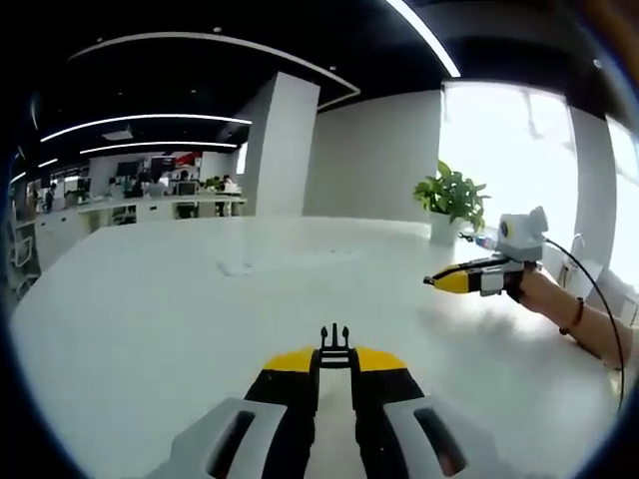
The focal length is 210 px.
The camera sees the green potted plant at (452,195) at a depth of 74.5 centimeters.
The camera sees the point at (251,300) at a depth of 22.6 centimeters.
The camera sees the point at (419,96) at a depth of 199.5 centimeters.
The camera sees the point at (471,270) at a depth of 23.4 centimeters.
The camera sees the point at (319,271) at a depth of 33.8 centimeters.
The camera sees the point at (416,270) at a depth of 40.2 centimeters.
